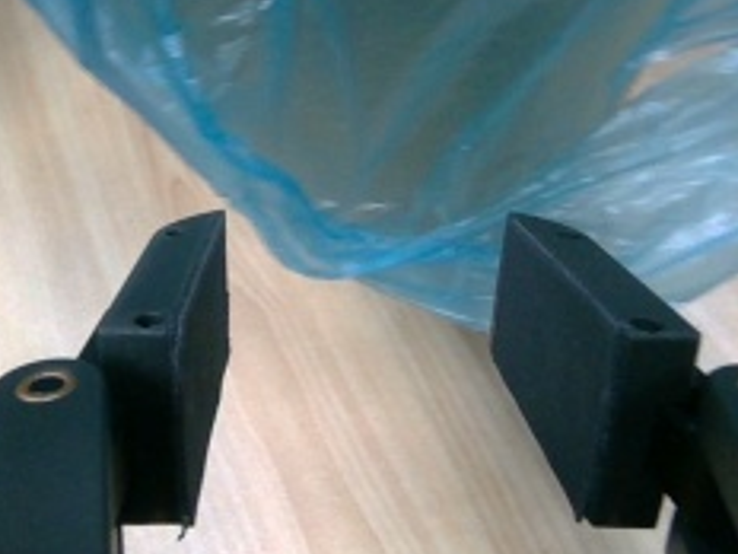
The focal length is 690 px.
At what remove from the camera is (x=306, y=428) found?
0.261 metres

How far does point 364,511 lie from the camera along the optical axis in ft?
0.810

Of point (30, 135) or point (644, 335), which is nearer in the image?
point (644, 335)

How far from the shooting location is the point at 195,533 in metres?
0.248

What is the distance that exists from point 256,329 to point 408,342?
6.2 cm

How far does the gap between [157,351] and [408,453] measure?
194mm

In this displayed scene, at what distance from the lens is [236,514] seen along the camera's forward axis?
0.818 ft

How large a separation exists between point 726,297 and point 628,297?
21.3cm

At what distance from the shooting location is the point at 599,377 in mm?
79

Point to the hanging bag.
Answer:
(450, 33)

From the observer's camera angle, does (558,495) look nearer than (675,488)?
No

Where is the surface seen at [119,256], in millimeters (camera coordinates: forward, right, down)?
(302, -113, -9)

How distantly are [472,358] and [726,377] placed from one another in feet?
0.640

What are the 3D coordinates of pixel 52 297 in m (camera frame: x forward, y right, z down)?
(0.296, -0.141, 0.009)

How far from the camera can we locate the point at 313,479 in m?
0.253

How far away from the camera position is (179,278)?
83 millimetres

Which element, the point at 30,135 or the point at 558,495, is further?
the point at 30,135

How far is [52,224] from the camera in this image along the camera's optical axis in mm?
313
